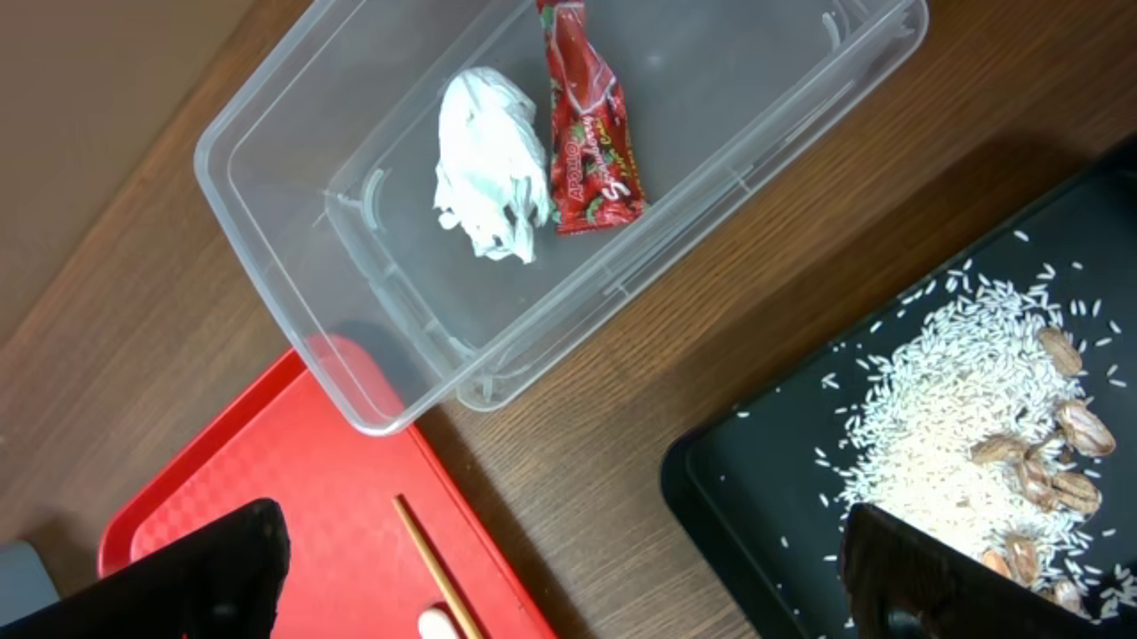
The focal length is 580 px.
[request] How wide does the white tissue measure, in inches? Just the number.
[reply] 2.4
[request] how long is the white tissue actually, not in the image
Give it in inches. Just the number.
[reply] 4.0
[request] In this picture, how far from the camera is the white tissue, in inches? Just the number.
[reply] 12.6
